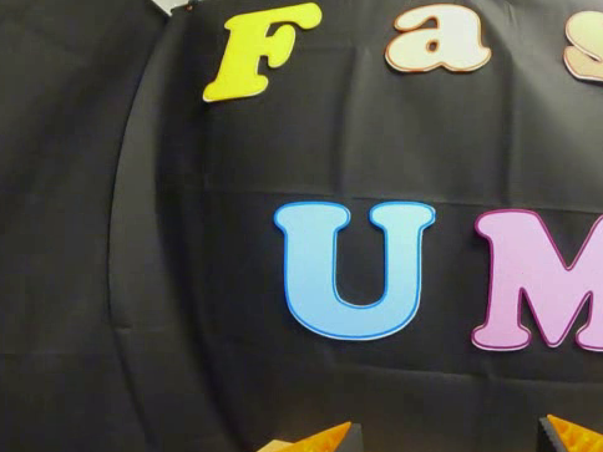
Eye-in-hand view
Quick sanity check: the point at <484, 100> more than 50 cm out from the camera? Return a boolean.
true
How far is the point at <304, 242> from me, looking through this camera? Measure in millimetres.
860 mm
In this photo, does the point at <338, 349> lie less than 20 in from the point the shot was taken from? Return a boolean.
false
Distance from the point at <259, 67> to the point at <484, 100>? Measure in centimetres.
57.2 cm
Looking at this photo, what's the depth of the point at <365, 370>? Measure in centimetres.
78.4 cm
